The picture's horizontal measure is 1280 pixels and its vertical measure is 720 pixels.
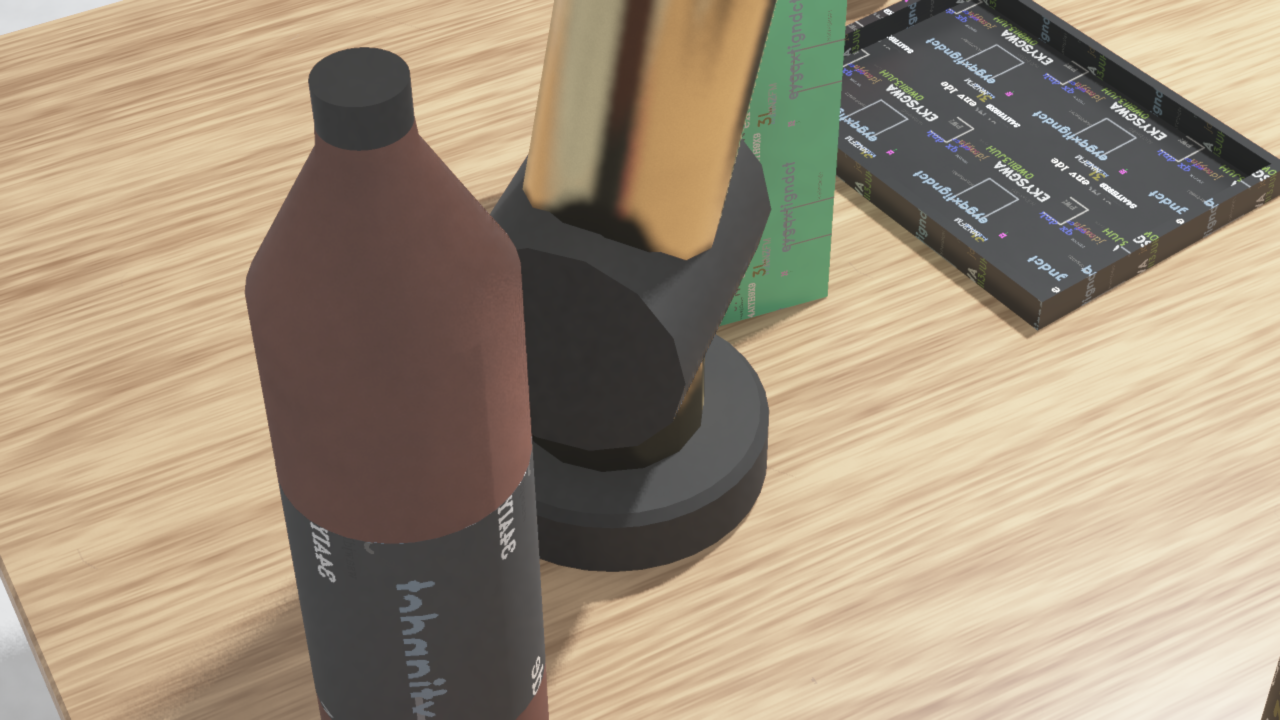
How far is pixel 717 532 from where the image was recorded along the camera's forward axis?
0.913 metres

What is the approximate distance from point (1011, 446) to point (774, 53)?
0.666ft

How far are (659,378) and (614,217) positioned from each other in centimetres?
6.7

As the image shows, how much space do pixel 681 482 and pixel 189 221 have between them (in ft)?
1.063

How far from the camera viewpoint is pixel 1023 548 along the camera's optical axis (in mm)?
918

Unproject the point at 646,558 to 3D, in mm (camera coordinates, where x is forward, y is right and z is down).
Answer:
(902, 3, 82)

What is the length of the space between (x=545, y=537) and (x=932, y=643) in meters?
0.164

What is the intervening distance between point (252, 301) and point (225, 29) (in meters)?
0.556

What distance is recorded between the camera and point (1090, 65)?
3.797ft

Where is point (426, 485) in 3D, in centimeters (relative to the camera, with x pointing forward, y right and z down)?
(70.0, -6.9, 4.0)

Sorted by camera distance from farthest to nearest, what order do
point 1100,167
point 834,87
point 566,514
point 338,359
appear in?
point 1100,167 → point 834,87 → point 566,514 → point 338,359

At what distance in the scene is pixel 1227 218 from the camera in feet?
3.504

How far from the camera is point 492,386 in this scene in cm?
69.1

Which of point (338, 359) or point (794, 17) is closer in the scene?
point (338, 359)

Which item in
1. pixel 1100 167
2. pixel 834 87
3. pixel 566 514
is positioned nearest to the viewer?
pixel 566 514

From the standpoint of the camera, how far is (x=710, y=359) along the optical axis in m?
0.954

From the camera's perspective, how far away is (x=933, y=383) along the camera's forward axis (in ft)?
3.254

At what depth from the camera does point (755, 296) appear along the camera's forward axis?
1.016 m

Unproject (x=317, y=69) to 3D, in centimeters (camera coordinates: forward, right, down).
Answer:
(64.4, -9.5, -8.6)

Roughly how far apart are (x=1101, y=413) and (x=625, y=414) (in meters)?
0.247

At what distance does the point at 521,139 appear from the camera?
44.37 inches

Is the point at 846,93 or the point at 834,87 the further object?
the point at 846,93
